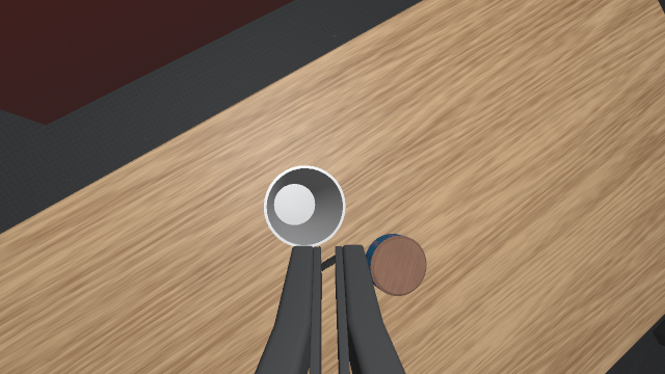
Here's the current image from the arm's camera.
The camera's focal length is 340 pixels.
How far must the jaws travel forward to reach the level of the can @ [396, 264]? 265 millimetres
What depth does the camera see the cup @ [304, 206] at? 474 millimetres
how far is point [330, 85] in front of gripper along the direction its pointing 428 millimetres
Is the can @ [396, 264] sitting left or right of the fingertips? right
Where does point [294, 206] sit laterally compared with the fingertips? left: 45 millimetres
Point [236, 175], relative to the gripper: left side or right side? left
